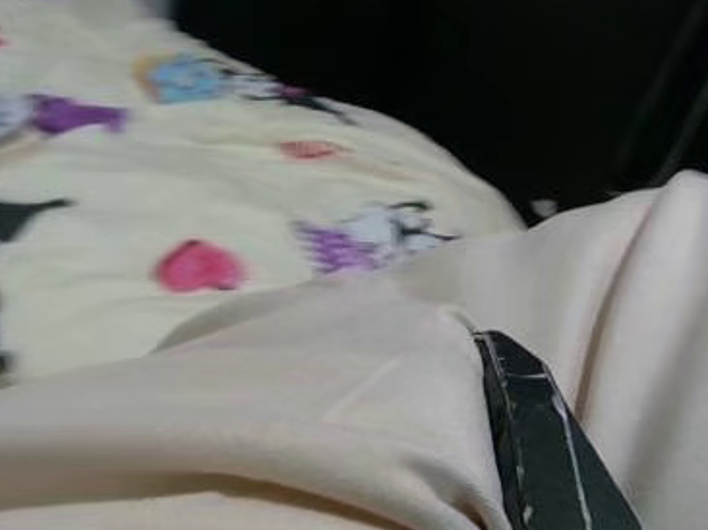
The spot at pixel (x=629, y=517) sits 6.9cm from the camera.
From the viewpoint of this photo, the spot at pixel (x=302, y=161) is 87.4cm away.
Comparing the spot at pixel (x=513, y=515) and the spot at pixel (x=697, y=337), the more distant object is the spot at pixel (x=697, y=337).
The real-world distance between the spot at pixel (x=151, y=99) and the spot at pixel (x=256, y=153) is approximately 14.9cm.
